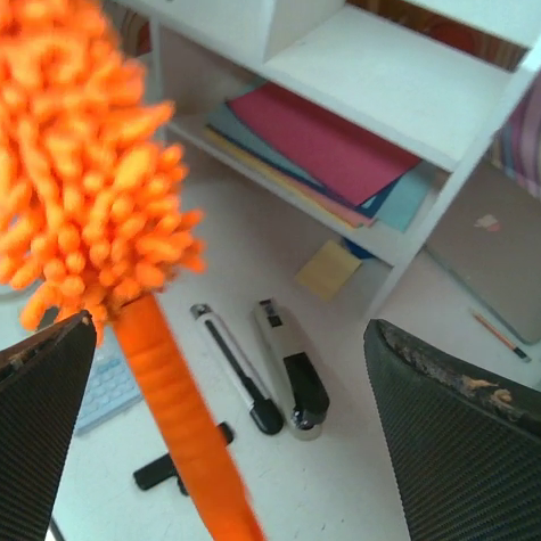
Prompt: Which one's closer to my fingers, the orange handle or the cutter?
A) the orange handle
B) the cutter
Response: A) the orange handle

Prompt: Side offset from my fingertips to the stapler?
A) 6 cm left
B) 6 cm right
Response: B) 6 cm right

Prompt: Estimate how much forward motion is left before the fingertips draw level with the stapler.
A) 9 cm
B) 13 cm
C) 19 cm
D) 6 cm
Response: B) 13 cm

